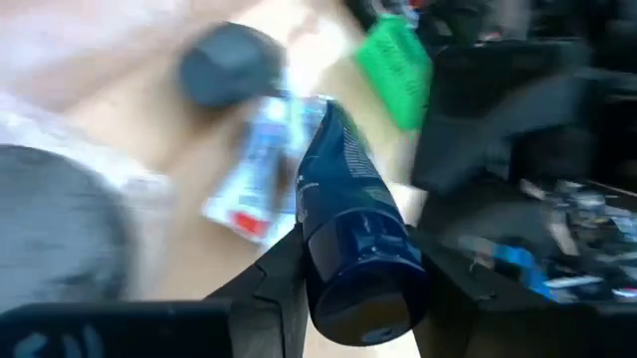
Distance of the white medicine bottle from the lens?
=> No white medicine bottle visible.
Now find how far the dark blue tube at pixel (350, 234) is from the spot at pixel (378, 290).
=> About 1.4 cm.
